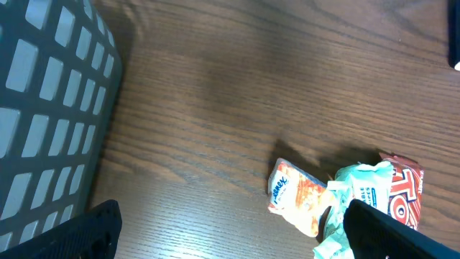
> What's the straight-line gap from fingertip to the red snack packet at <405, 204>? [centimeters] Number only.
23.4
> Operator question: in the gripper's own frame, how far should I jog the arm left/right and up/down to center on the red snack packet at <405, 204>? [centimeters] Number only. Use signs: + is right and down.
(17.9, 10.2)
